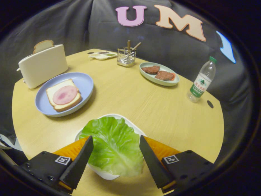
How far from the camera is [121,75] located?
1.300ft

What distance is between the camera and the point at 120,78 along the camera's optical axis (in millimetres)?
374

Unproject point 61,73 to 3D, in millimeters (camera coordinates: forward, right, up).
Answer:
(336, -320, 140)

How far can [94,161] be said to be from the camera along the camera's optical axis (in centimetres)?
11.8

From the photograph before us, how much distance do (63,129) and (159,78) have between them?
15.93 inches

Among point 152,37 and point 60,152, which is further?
point 152,37

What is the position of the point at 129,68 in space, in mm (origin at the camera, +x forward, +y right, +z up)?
(453, -2, 176)

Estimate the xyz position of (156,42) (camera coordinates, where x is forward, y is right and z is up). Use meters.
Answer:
(0.528, 0.206, 0.458)

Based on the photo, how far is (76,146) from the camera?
90 mm

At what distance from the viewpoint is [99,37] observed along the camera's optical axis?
26.45 inches

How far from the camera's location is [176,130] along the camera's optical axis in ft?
0.750

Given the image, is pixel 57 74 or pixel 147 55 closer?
pixel 57 74

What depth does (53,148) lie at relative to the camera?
126 millimetres

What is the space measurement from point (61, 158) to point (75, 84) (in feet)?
0.968

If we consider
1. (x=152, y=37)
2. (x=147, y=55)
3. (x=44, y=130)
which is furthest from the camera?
(x=147, y=55)

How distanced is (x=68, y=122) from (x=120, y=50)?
40.6cm

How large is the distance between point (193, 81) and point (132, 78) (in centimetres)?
50.4

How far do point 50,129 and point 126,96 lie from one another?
10.31 inches

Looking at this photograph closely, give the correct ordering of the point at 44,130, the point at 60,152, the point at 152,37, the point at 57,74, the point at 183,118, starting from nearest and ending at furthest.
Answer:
the point at 60,152
the point at 44,130
the point at 183,118
the point at 57,74
the point at 152,37

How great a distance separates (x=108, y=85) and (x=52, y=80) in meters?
0.227

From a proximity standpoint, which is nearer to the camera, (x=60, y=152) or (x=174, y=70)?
(x=60, y=152)

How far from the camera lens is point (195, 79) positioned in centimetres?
53.7

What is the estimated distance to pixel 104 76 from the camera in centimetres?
36.8
